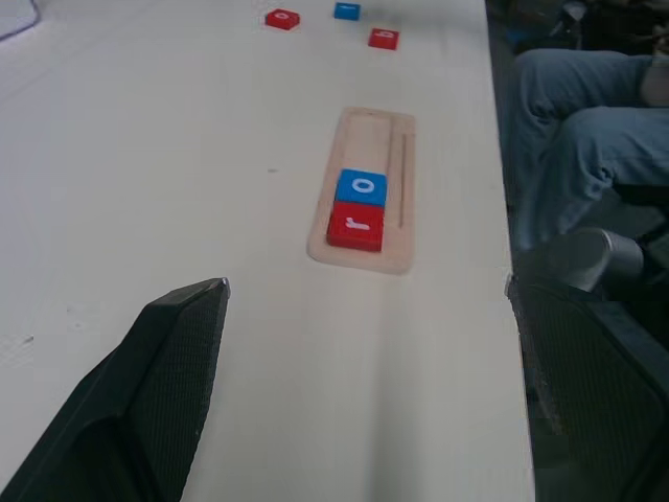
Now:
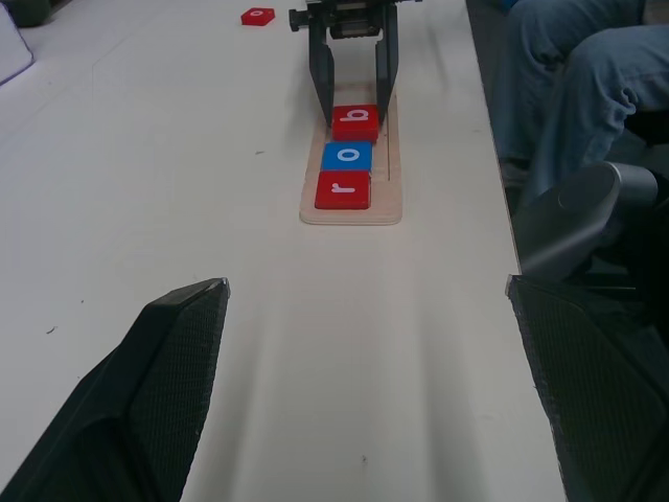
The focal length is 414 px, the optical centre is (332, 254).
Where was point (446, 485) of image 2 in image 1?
out of view
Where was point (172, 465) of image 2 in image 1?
on the gripper
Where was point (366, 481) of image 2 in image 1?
out of view
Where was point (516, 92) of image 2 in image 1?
[510, 138]
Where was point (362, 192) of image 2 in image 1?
[375, 232]
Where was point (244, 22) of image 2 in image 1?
[267, 23]
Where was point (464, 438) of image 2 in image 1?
out of view
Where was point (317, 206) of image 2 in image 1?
[328, 240]
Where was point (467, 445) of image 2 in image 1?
out of view
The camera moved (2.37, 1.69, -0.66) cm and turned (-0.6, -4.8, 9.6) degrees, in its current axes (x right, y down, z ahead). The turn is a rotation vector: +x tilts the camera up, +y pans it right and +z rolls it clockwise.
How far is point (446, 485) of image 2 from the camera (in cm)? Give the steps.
In image 1: out of view, so can't triangulate
Estimated depth ≈ 14.3 cm
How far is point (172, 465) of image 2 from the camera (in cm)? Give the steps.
In image 1: it moves with the camera, so can't triangulate
Estimated depth ≈ 7.0 cm
